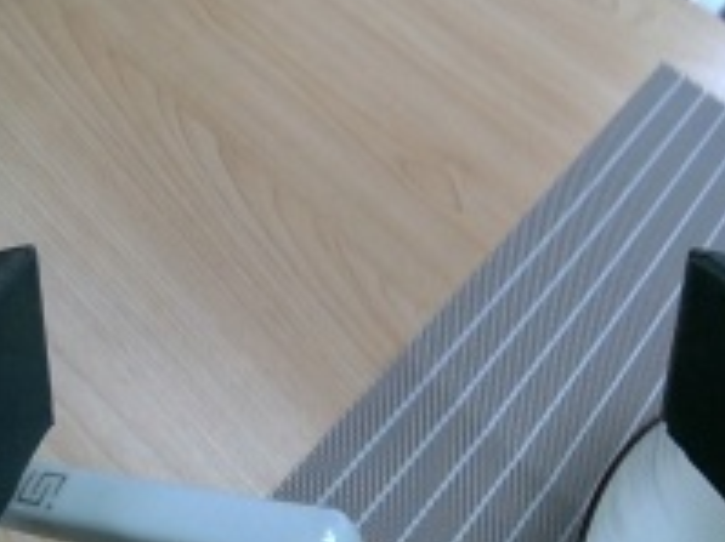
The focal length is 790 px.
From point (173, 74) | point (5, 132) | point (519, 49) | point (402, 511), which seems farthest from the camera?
point (519, 49)

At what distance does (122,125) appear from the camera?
0.297 meters

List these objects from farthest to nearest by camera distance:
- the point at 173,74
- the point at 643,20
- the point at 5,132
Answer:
1. the point at 643,20
2. the point at 173,74
3. the point at 5,132

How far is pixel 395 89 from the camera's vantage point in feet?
1.126

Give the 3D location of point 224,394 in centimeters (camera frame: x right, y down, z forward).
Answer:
(-4.5, 4.0, 25.3)

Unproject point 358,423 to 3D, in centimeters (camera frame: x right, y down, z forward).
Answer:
(-0.2, 4.9, 25.9)

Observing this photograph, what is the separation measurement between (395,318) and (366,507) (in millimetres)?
68

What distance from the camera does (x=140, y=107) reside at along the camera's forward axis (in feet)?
0.998

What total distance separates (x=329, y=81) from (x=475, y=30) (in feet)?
0.278

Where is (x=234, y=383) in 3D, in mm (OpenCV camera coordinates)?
(-42, 37, 256)

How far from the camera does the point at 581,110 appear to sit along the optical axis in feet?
1.197

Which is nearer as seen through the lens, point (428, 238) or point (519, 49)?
point (428, 238)

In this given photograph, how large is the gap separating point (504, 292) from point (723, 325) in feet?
0.693

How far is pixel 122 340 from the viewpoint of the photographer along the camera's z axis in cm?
25.3

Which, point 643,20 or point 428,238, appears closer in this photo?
point 428,238

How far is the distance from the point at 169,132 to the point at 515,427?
167 millimetres

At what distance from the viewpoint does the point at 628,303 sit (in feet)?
1.028

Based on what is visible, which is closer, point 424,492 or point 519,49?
point 424,492

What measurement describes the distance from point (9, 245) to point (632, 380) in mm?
224

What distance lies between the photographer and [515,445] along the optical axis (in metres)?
0.269

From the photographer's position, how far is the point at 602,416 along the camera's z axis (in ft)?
0.933

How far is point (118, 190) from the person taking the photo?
28.1 cm
